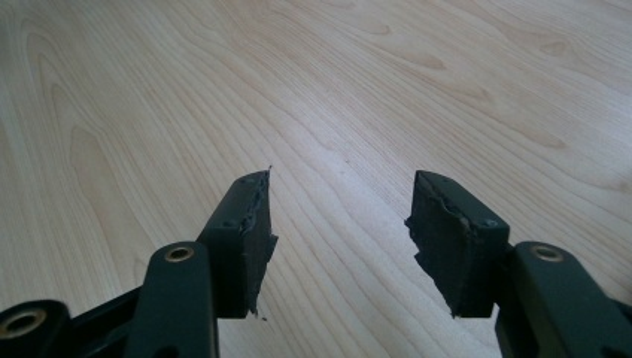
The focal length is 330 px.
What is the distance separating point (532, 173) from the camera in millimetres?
170

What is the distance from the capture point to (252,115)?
21.8cm

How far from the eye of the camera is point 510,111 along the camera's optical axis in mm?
189

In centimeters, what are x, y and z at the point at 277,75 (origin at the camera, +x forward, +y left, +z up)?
(23.1, 2.6, 7.4)

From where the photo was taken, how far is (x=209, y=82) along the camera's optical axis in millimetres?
238

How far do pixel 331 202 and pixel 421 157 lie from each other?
0.057 meters

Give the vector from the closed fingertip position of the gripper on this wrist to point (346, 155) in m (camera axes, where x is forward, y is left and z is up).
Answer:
(0.081, -0.010, 0.020)

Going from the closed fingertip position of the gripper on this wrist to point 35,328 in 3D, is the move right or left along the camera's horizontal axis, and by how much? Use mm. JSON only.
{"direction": "left", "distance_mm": 53}

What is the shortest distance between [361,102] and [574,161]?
4.77 inches

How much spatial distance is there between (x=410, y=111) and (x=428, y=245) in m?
0.128

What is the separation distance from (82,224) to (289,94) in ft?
0.509

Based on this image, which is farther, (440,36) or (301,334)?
(440,36)

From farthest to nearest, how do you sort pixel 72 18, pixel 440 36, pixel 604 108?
pixel 72 18 > pixel 440 36 > pixel 604 108

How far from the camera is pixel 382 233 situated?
168 mm

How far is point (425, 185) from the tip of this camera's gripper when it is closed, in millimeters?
30

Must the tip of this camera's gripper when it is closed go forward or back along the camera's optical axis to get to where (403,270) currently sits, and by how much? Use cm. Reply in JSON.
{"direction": "forward", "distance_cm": 4.6}

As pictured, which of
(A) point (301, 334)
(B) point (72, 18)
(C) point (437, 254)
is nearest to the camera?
(C) point (437, 254)

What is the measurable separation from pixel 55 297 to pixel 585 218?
0.282 meters

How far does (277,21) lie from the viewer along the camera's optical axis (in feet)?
0.847

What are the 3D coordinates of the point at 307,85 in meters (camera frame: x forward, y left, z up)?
(0.222, 0.005, 0.064)

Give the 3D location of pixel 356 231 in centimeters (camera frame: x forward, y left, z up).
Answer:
(17.1, -2.2, -2.8)

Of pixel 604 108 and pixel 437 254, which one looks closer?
pixel 437 254

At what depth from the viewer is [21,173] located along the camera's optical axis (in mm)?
227

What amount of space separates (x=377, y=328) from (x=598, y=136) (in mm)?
157

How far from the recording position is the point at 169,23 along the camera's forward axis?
280 mm

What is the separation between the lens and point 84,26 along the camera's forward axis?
0.976ft

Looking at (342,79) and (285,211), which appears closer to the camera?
(285,211)
